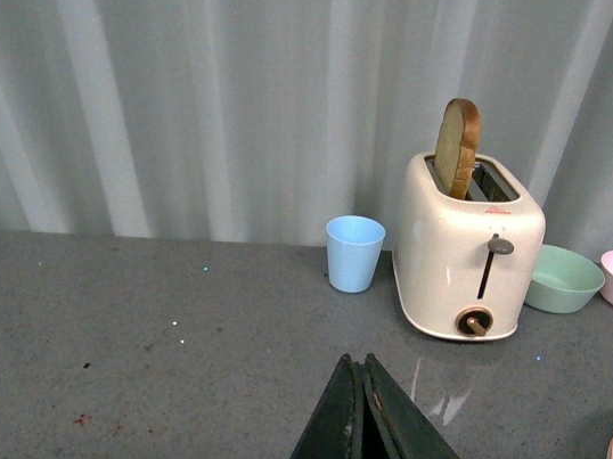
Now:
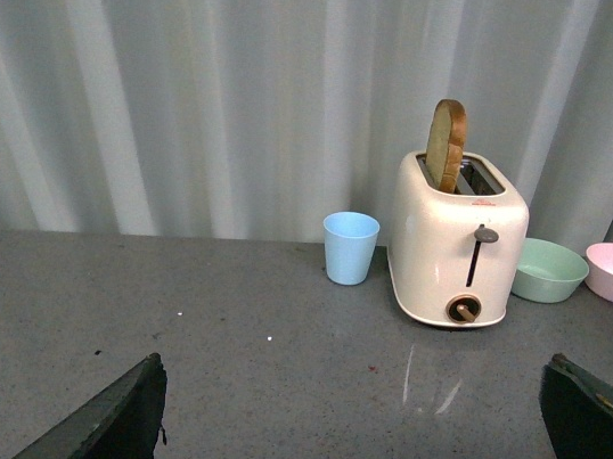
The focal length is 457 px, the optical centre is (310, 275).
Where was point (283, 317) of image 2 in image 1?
[283, 327]
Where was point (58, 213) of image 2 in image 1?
[50, 214]
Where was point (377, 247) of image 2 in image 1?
[383, 252]
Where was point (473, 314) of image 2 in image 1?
[484, 328]
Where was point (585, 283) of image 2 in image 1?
[600, 292]
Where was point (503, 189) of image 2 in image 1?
[517, 195]
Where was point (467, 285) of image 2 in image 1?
[478, 297]
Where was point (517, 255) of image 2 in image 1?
[532, 266]
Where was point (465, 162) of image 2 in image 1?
[476, 164]
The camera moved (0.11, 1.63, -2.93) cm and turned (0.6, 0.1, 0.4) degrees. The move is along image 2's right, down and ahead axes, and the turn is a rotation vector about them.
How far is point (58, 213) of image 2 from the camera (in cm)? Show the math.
Match in image 1: (50, 214)
Lens distortion: small
With the camera's turn undone = (50, 214) rotated by (-0.6, -0.1, -0.4) degrees = (49, 221)
Parallax in x = 49 − 58 = -9 px, too small to triangulate
Depth ≈ 72.8 cm
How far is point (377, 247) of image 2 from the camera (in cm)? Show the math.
Match in image 1: (383, 252)
Lens distortion: small
With the camera's turn undone = (383, 252) rotated by (-0.6, -0.1, -0.4) degrees = (382, 256)
Parallax in y = 256 − 247 = 9 px, too small to triangulate
Depth ≈ 75.6 cm
